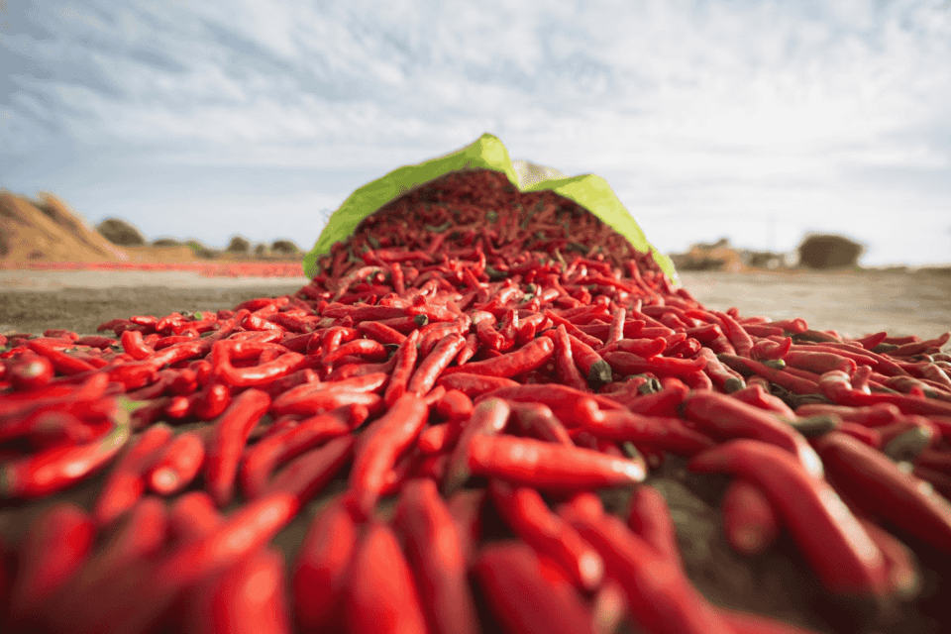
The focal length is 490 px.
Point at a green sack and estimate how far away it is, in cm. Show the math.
Position in the image: (465, 160)
Edges: (349, 199), (622, 205)
Apparent size = sqrt((622 - 349)**2 + (205 - 199)**2) = 273 px
Actual size ~ 48.0 cm
Distance = focal length * actual size / apparent size = 490 * 48.0 / 273 = 86.2 cm
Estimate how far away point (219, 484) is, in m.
0.265
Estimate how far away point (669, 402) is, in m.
0.318
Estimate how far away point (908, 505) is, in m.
0.240
